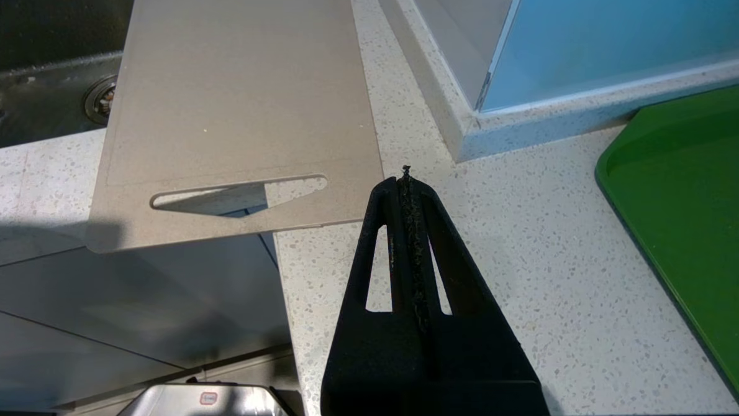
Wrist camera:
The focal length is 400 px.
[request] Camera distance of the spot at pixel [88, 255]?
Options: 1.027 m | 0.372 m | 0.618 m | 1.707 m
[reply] 0.372 m
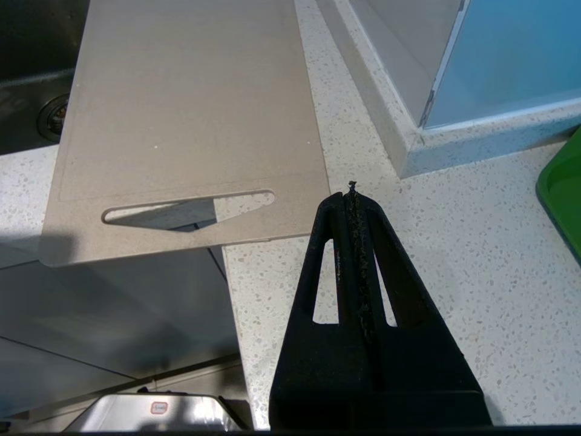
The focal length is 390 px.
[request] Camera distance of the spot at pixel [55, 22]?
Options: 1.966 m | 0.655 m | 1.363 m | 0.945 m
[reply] 0.655 m
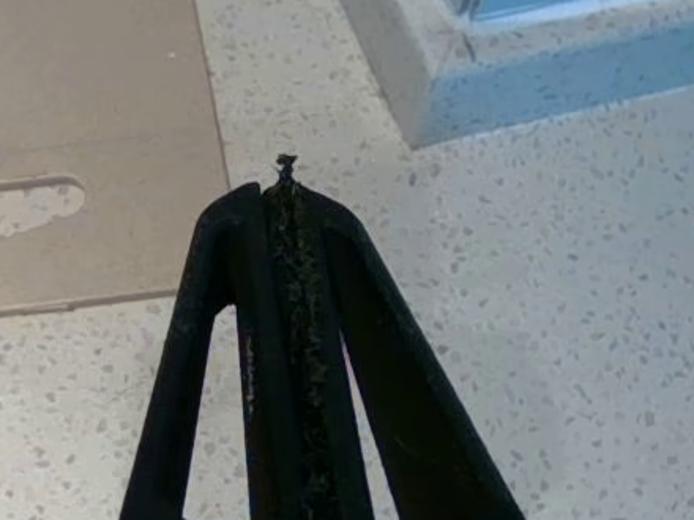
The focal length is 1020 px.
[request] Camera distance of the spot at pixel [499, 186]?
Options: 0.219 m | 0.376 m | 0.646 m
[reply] 0.376 m
